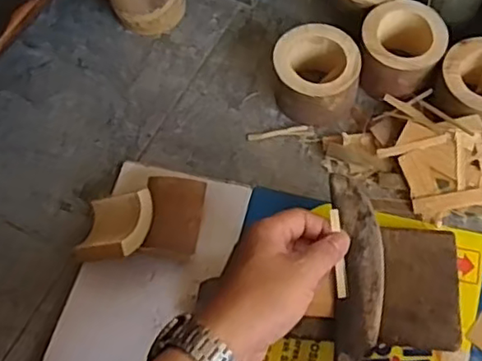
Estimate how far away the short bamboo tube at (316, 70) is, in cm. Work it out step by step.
Edges: (317, 23), (317, 129)
Actual size ~ 11.7 cm
Size in pixels = 129 - 23 = 106 px
Focal length ~ 610 px
Depth = focal length * actual size / size in pixels = 610 * 11.7 / 106 = 67.3 cm
